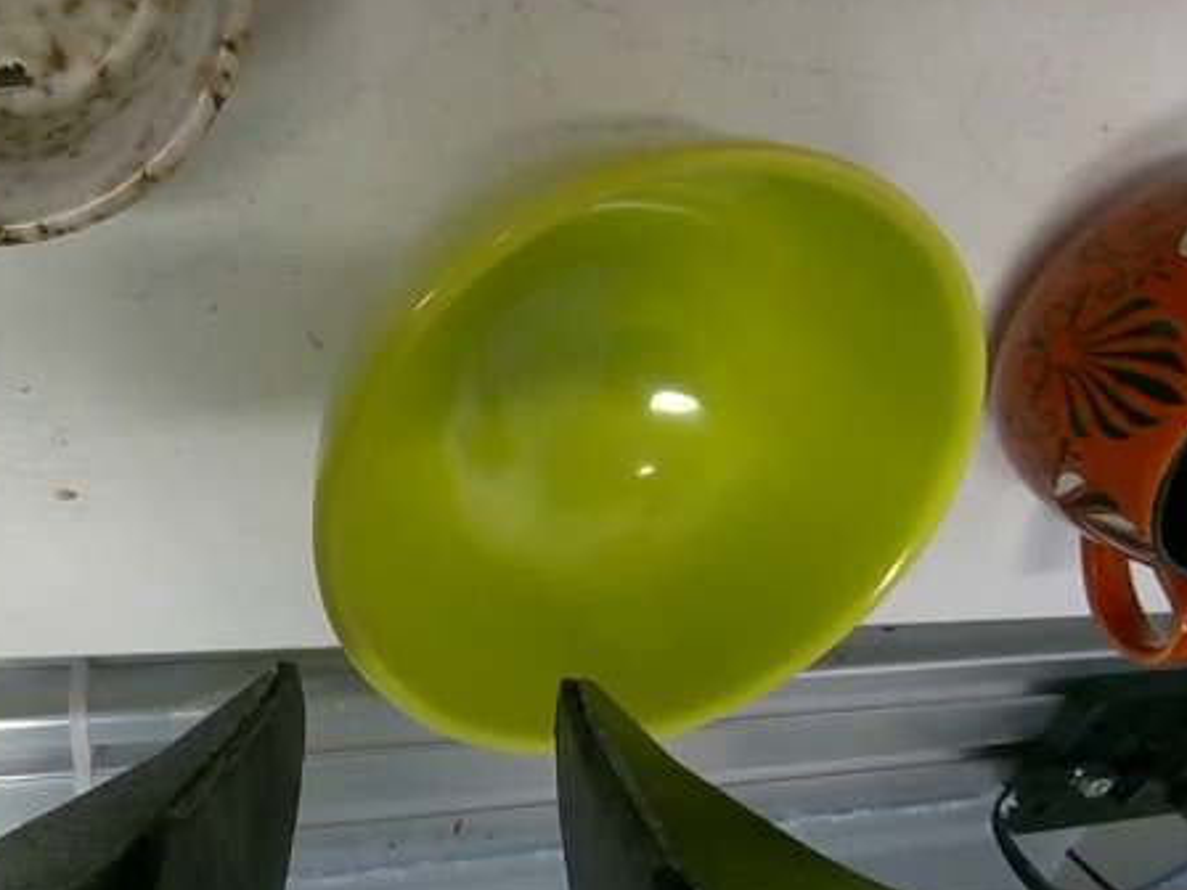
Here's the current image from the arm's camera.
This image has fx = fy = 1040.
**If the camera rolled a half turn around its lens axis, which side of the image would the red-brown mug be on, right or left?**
left

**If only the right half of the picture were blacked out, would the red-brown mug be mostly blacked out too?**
yes

